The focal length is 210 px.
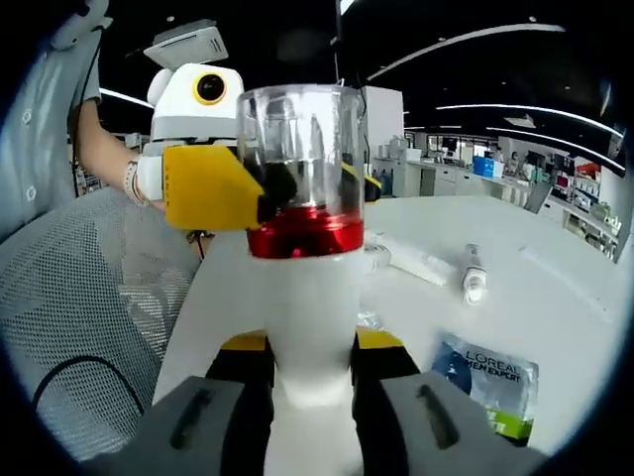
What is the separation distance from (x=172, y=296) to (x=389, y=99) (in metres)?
4.675

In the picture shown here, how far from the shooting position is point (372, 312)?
0.189 metres

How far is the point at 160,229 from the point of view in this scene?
9.93 inches

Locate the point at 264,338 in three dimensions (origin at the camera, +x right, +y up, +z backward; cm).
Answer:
(-2.4, -4.9, -9.2)

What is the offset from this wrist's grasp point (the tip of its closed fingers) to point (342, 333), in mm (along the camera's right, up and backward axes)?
(0, 16, 48)

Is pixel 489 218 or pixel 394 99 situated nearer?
pixel 489 218

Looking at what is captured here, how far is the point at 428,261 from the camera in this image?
242 millimetres

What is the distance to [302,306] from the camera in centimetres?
7.0

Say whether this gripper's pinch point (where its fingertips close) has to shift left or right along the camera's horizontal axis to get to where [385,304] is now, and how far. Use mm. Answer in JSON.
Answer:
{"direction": "right", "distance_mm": 63}

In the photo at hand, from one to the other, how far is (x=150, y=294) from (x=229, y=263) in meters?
0.130

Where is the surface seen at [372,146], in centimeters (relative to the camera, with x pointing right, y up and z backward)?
(117.4, 182.1, -376.2)

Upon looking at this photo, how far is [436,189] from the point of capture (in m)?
2.635

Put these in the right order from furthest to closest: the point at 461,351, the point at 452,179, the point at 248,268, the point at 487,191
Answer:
the point at 452,179, the point at 487,191, the point at 248,268, the point at 461,351

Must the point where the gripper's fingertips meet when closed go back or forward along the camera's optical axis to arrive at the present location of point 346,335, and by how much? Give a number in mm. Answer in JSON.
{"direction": "back", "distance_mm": 46}

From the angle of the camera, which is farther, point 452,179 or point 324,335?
point 452,179

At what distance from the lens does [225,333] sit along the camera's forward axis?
16.9cm

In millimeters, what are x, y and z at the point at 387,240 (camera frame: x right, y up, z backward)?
(104, -4, -283)

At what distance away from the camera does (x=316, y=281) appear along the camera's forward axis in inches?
2.60

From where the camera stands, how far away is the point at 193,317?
18.5cm

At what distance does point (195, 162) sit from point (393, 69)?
446.1cm

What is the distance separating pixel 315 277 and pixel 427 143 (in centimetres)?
580.5

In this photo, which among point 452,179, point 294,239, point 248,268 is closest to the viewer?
point 294,239

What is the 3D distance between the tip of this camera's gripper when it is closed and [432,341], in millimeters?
100

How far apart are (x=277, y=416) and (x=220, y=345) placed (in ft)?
0.277

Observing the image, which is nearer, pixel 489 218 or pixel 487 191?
pixel 489 218

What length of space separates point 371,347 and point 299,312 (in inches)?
1.62

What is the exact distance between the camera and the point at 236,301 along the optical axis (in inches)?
8.38
